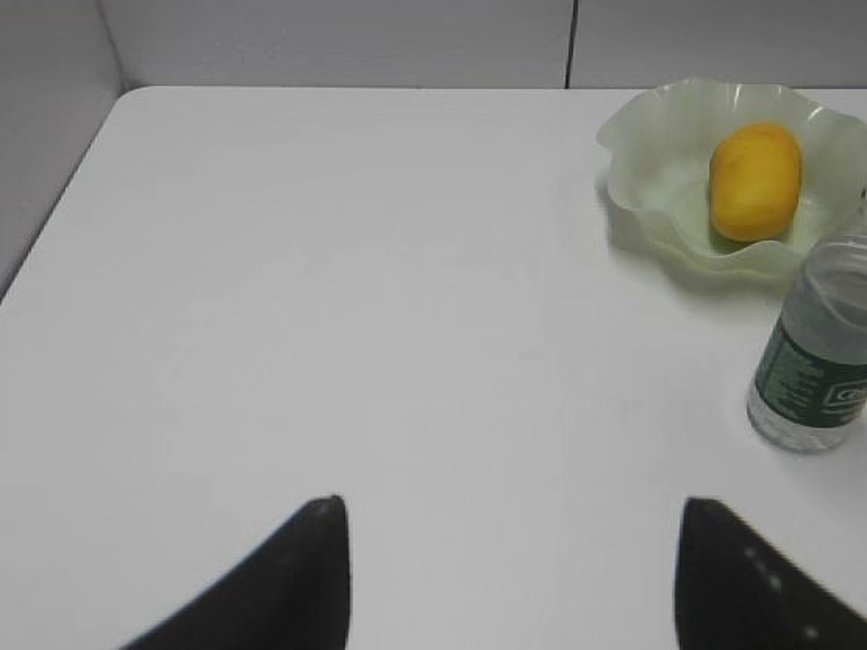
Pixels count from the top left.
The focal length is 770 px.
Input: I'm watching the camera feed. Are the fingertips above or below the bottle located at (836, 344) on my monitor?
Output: In the image, the fingertips are below the bottle located at (836, 344).
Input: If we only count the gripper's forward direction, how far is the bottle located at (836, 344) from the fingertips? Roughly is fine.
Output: Looks like 24 cm.
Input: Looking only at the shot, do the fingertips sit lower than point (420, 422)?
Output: Yes.
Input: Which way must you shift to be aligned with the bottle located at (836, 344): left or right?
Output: Pretty sure it's right.
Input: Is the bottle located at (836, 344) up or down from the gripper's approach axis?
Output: Move down.
